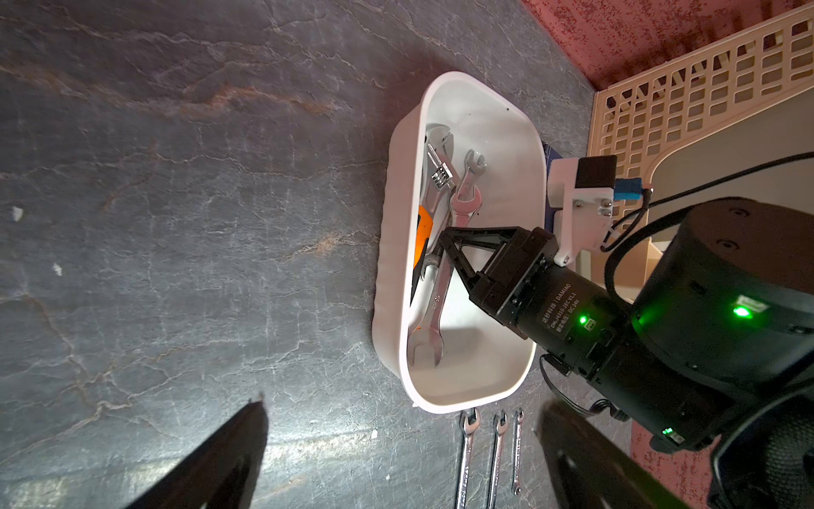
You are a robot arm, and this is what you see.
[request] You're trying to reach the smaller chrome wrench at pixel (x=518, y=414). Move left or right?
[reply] right
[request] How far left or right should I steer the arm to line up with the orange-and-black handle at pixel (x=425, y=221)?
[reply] right: 21 mm
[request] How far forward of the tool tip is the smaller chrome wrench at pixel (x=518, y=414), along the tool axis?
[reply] 182 mm
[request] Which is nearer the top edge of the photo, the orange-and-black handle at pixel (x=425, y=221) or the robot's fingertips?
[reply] the orange-and-black handle at pixel (x=425, y=221)
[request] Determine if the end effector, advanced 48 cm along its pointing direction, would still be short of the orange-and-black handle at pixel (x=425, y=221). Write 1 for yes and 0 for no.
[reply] 0
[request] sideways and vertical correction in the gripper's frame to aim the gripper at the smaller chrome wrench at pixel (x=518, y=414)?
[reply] right: 151 mm; down: 258 mm
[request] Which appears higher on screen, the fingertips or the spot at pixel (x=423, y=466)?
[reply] the fingertips
